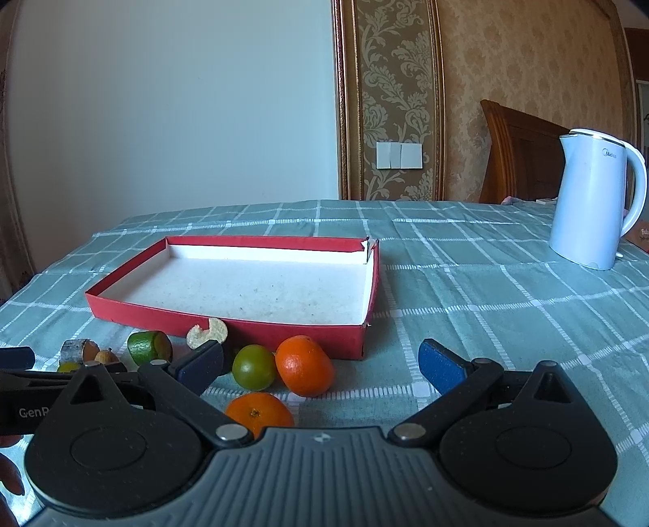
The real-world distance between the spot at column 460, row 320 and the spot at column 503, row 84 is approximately 130.1 centimeters.
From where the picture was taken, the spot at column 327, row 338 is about 23.2 centimeters away.
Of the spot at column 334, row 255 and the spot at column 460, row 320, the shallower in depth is the spot at column 460, row 320.
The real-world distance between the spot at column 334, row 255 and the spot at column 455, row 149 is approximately 93.5 centimeters.
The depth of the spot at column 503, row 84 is 97.5 centimeters.
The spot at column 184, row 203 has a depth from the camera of 90.9 centimeters.
